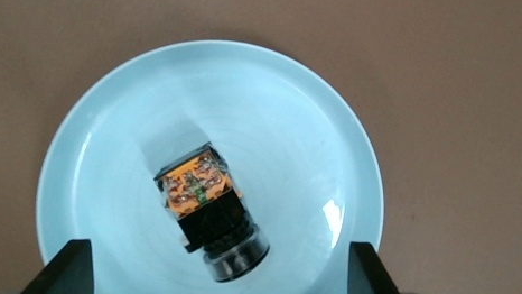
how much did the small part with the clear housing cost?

Can't tell from the photo

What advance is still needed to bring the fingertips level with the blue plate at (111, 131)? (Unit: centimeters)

Around 7.8cm

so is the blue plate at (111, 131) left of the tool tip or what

Yes

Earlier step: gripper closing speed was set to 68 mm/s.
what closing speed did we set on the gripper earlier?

The gripper closing speed was set to 68 mm/s.

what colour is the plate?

Light blue

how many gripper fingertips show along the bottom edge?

Two gripper fingertips are showing.

